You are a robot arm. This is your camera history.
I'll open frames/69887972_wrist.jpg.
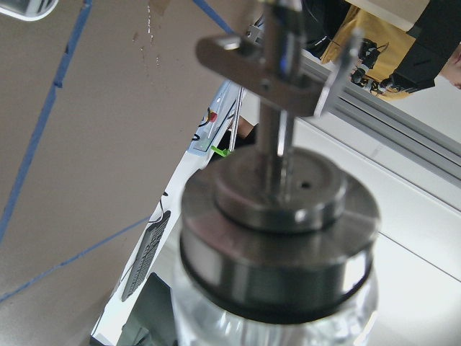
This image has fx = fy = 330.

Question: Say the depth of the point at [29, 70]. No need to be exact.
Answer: Approximately 25 centimeters

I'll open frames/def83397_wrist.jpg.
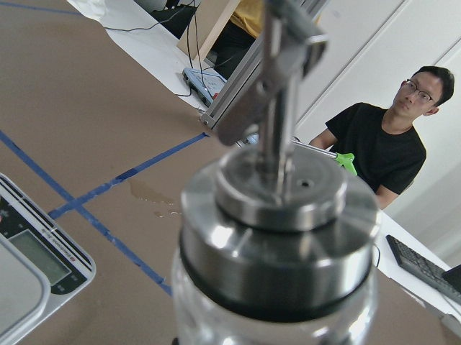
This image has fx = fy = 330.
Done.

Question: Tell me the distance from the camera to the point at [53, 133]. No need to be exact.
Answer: Approximately 42 centimeters

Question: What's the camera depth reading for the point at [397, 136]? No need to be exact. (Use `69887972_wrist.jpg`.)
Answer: Approximately 55 centimeters

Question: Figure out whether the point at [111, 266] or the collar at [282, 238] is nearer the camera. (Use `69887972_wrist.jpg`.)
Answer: The collar at [282, 238]

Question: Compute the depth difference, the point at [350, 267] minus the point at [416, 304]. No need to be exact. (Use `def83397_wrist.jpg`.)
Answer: Approximately -53 centimeters

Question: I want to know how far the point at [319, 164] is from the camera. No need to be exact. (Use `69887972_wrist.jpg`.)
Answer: Approximately 18 centimeters

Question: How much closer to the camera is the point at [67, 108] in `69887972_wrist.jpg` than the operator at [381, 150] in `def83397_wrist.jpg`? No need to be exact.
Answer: 126 centimeters

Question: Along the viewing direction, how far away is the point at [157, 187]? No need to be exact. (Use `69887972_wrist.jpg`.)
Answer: Approximately 66 centimeters

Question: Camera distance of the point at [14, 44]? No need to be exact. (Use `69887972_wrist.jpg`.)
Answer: Approximately 22 centimeters

